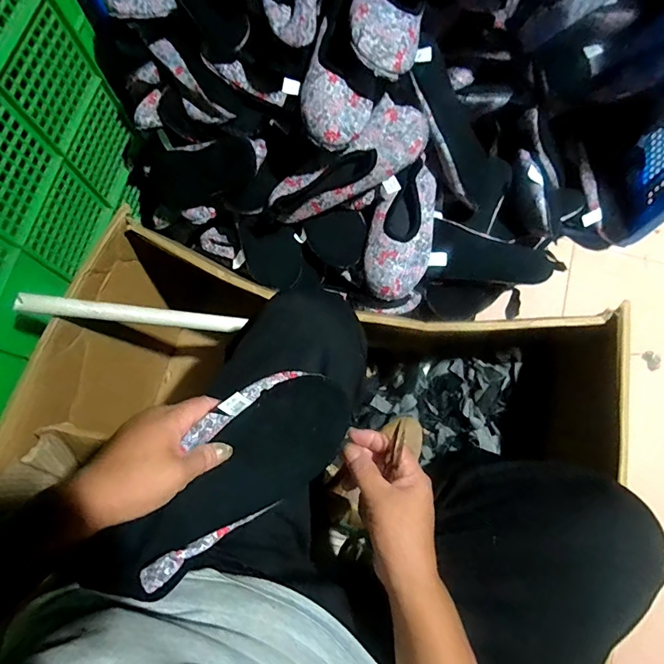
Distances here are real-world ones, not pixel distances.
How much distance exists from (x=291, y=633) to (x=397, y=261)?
480 millimetres

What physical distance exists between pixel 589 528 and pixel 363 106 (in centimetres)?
57.2

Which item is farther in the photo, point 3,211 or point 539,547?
point 3,211

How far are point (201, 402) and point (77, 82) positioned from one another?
599 mm

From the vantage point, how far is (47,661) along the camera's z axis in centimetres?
24.3

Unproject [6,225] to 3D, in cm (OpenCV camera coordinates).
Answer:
(-44.6, -14.5, 60.0)

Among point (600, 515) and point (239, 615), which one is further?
point (600, 515)

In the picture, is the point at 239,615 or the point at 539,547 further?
the point at 539,547

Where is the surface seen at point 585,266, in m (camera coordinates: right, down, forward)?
(0.531, -0.136, 0.917)

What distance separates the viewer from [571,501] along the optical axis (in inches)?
17.67

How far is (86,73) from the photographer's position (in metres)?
0.68

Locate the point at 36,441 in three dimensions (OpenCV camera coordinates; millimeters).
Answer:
(-396, 147, 587)

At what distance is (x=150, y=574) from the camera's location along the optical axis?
0.35m

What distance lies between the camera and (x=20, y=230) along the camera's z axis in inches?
24.54

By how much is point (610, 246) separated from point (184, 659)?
1026mm

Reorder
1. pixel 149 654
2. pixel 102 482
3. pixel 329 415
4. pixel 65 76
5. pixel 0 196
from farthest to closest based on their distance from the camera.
pixel 65 76 → pixel 0 196 → pixel 329 415 → pixel 102 482 → pixel 149 654

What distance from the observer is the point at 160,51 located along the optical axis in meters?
0.65

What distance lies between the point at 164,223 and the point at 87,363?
0.30 m

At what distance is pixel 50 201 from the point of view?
66.5cm

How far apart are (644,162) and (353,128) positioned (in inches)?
25.41

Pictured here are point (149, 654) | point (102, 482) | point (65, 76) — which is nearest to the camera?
point (149, 654)

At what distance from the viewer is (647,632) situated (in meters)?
1.03

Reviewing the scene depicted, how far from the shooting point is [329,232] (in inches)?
27.84
